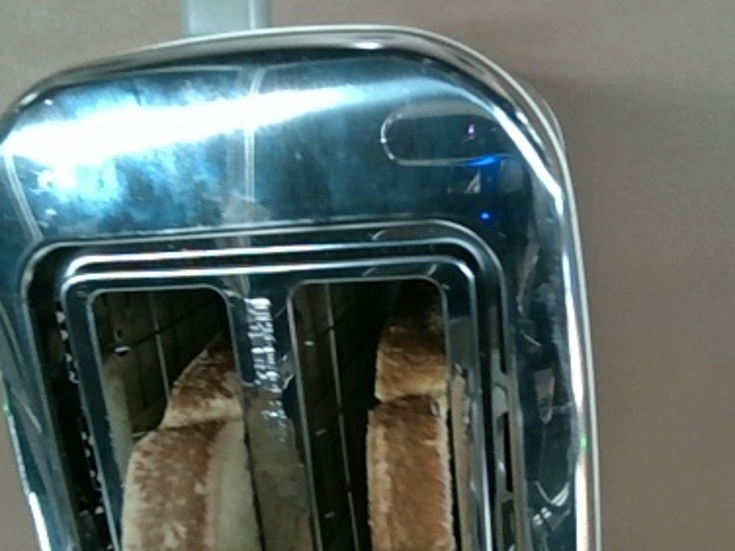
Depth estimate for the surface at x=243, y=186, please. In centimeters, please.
17.4 centimeters
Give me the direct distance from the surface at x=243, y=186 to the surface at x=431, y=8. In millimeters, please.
195 millimeters
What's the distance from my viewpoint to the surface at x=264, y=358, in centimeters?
18.6 centimeters
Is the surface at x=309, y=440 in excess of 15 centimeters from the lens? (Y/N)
Y
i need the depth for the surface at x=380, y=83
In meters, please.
0.162 meters
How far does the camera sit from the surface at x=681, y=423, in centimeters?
34.9 centimeters
